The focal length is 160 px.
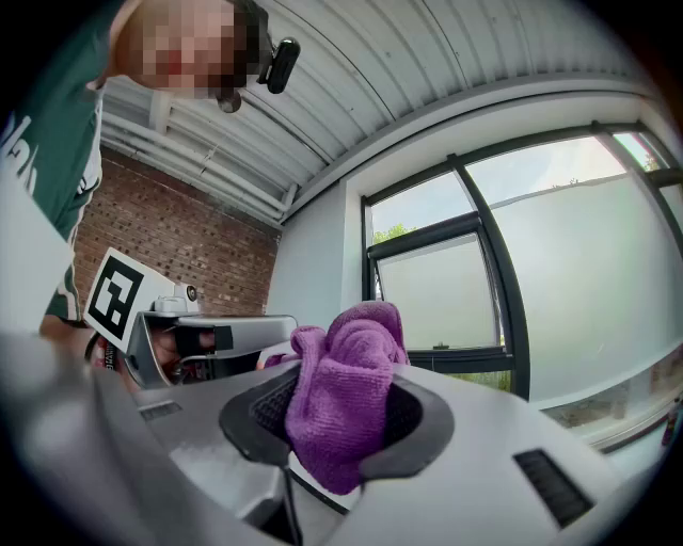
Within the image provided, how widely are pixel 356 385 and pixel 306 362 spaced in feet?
0.107

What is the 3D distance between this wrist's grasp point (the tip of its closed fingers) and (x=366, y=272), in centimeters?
112.9

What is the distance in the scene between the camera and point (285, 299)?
55.56 inches

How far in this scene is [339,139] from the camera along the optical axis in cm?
121.7

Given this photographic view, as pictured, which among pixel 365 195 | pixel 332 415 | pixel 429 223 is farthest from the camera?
pixel 365 195

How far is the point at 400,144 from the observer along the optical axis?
1043 mm

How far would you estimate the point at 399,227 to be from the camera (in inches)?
50.76

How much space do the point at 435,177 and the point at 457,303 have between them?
1.059 meters

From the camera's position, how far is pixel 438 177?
1141 mm

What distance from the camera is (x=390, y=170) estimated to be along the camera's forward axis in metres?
1.227

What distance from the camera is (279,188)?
5.664 feet

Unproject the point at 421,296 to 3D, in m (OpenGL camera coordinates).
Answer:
(0.576, -0.139, -1.088)

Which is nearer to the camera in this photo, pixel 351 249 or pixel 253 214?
pixel 351 249

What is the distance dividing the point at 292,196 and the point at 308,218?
364 mm

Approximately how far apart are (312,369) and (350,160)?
1609 millimetres

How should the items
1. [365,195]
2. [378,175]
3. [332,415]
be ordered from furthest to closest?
1. [365,195]
2. [378,175]
3. [332,415]

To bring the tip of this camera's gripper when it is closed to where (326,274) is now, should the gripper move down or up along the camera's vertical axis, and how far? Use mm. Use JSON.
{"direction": "up", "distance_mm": 74}

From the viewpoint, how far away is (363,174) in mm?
1289

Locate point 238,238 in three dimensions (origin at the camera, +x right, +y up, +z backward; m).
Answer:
(-1.092, 0.421, -1.538)

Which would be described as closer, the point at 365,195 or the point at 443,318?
the point at 443,318

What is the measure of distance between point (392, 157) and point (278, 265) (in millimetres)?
1541

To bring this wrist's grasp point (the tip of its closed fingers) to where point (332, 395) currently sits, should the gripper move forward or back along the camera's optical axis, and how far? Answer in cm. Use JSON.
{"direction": "back", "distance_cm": 3.4}

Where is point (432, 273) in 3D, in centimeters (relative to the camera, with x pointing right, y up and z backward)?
(64.6, 2.9, -104.6)

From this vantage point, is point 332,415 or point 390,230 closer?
point 332,415

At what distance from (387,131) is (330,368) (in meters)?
1.599

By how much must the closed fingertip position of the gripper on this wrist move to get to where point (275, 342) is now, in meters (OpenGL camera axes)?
(-0.052, -0.006, -0.029)

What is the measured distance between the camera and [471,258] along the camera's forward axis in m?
0.885
